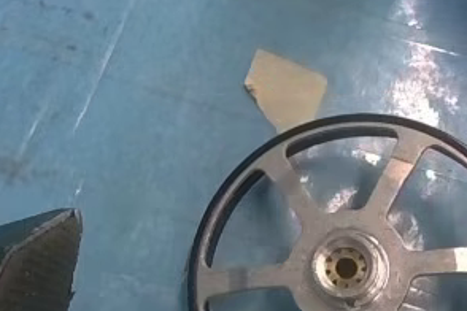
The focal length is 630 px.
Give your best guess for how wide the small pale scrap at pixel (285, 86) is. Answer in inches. 1.0
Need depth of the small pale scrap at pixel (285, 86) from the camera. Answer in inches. 7.5
